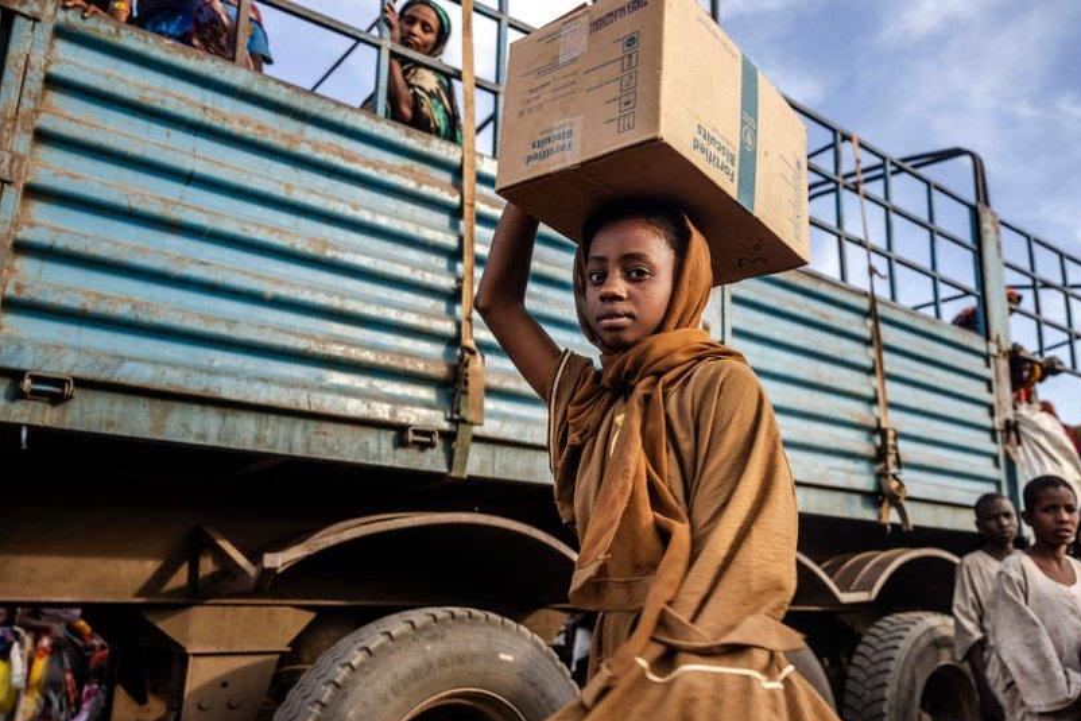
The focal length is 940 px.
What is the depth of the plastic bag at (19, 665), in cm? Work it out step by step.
Endpoints: (20, 641), (17, 689)
Physical size ≈ 37.0 cm
Size in the image = √((20 − 17)² + (689 − 641)²) = 48 px
Distance = focal length × physical size / size in the image = 940 × 37.0 / 48 = 724.6 cm
